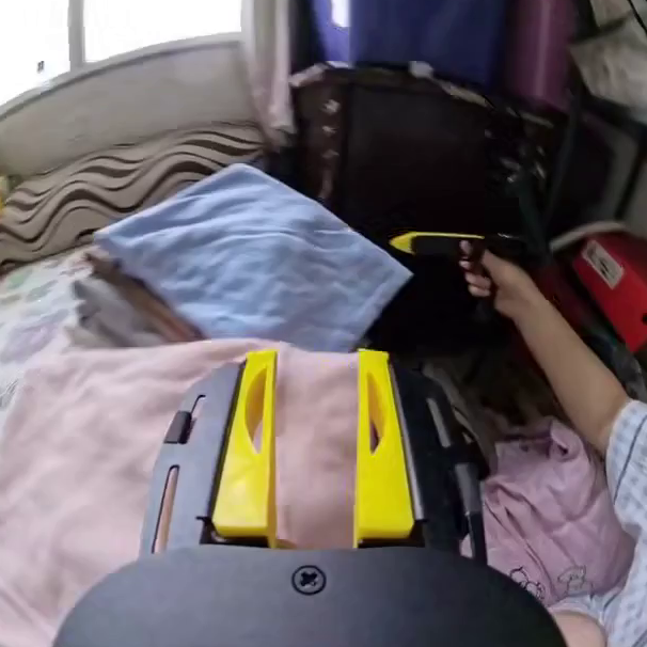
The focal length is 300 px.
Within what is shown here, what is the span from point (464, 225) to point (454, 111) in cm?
30.0

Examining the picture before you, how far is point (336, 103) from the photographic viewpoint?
1.668 ft

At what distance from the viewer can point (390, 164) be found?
60.6 cm

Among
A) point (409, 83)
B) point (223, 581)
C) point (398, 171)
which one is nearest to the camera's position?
point (223, 581)

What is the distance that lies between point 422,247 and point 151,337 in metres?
0.364

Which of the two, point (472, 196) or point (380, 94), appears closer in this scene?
point (380, 94)

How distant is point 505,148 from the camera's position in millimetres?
611

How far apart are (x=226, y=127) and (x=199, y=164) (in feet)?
0.707

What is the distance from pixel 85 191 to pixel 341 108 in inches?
33.01

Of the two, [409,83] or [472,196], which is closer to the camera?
[409,83]

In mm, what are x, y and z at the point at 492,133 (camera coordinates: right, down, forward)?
(412, -468, 586)

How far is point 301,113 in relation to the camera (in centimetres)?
73.4

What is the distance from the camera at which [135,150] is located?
82.5cm

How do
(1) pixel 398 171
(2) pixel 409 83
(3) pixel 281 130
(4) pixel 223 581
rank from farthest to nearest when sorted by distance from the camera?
(3) pixel 281 130 > (1) pixel 398 171 > (2) pixel 409 83 > (4) pixel 223 581

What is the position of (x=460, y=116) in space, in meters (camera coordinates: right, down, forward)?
(0.311, -0.474, 0.554)

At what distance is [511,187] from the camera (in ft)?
2.129

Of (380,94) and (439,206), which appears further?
(439,206)

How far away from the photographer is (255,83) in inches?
33.82

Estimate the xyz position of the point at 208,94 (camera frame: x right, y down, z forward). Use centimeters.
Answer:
(-43.3, -89.1, 91.9)

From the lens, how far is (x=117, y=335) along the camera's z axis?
1.123ft

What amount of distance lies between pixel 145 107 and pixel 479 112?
3.816 ft

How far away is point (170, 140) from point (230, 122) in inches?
9.32

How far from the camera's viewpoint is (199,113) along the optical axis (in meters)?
0.955
